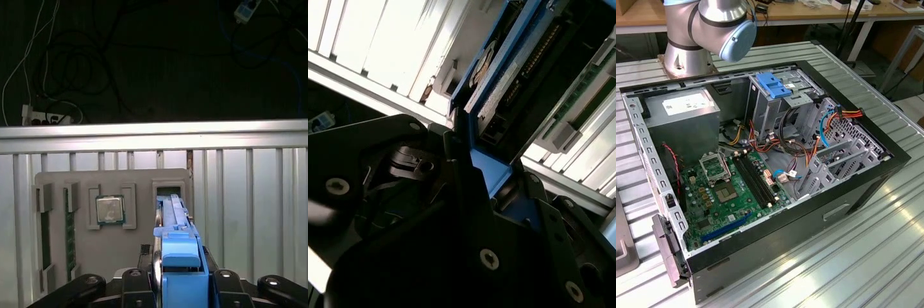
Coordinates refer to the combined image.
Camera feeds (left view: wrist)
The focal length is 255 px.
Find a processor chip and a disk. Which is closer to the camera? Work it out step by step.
Processor chip: pixel (110, 209), depth ≈ 32.5 cm
Disk: pixel (174, 221), depth ≈ 16.9 cm
Compare the depths: 16.9 < 32.5
Answer: disk
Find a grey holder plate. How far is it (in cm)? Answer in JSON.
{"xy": [113, 257], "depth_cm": 33.6}
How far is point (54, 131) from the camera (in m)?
0.345
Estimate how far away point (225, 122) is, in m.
0.339
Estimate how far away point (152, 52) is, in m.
1.177
